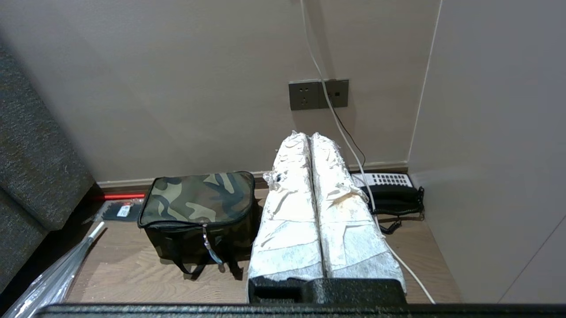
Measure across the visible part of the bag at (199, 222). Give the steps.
Physical span ≈ 29.1 cm
Edge pixels: (198, 275), (200, 175)
Span in pixels = √((200 − 198)² + (275 − 175)²) = 100 px
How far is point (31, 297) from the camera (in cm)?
76.0
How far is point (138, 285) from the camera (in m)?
0.809
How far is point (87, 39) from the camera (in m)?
0.749
